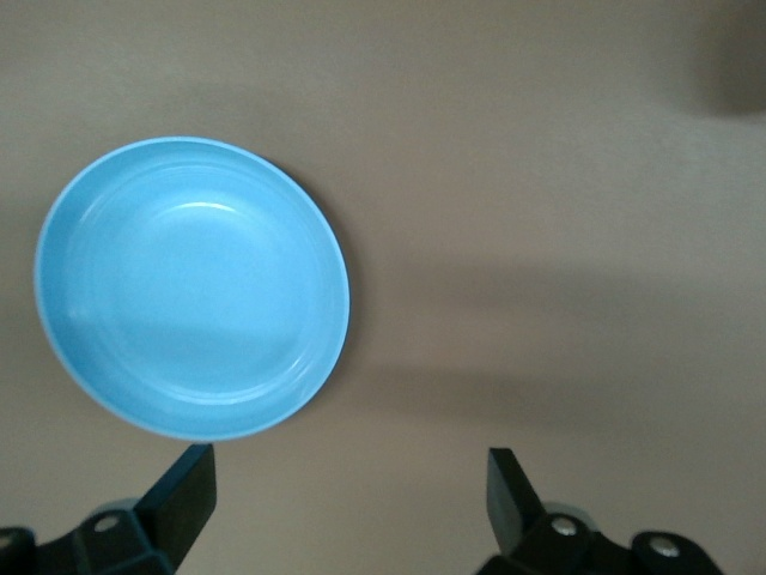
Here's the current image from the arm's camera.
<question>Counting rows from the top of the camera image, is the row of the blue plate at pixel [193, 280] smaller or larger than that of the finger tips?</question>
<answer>Smaller.</answer>
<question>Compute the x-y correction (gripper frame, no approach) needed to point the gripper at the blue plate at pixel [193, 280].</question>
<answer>Left 11.8 cm, up 4.8 cm.</answer>
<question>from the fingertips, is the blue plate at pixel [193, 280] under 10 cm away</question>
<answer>No.</answer>
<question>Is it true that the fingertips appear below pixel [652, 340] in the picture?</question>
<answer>Yes.</answer>
